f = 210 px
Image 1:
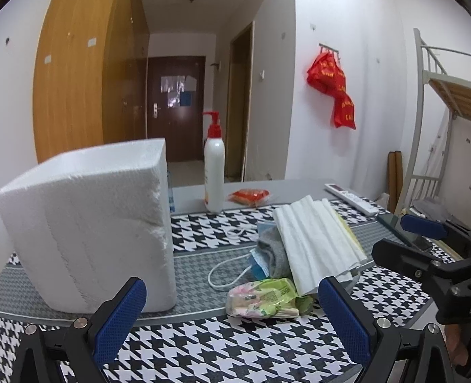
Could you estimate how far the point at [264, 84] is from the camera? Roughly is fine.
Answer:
Approx. 1696 millimeters.
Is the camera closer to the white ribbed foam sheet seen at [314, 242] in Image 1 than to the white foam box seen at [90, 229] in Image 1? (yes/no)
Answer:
No.
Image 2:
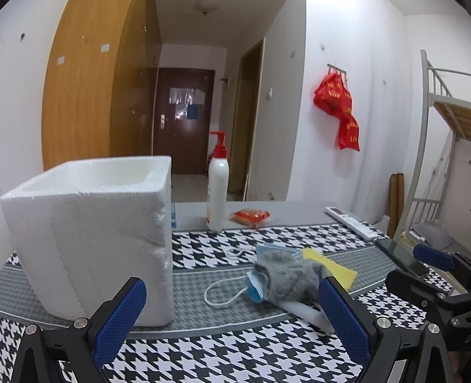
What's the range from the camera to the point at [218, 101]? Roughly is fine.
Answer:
Approx. 3647 millimeters.
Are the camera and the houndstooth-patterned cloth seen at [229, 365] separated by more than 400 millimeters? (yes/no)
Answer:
No.
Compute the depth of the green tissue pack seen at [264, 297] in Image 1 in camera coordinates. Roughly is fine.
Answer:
Approx. 197 millimeters.
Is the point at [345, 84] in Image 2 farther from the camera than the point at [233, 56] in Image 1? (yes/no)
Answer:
No.
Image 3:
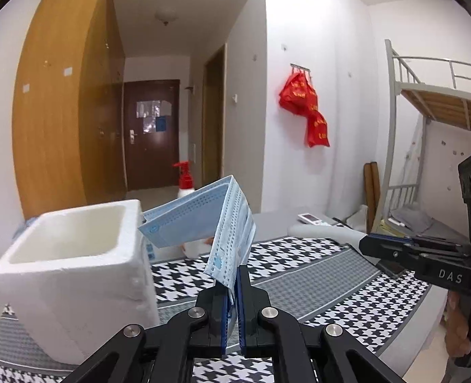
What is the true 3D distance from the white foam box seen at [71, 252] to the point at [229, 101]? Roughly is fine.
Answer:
Approx. 1957 millimeters.
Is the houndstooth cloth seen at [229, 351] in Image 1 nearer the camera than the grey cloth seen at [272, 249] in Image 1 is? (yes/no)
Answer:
Yes.
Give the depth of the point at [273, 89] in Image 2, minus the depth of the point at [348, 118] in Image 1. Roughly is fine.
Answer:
337 millimeters.
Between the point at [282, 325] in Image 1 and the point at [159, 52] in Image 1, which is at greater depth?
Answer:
The point at [159, 52] in Image 1.
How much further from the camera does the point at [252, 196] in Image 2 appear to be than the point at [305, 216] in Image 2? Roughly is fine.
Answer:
Approx. 1646 millimeters.
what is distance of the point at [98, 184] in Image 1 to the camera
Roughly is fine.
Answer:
Approx. 129 millimeters.
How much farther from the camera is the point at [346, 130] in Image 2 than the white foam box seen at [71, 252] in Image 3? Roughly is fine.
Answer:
1149 millimeters.
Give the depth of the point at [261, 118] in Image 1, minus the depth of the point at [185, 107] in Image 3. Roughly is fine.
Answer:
-1773 millimeters.
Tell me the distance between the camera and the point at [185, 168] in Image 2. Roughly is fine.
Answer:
Approx. 3886 millimeters.
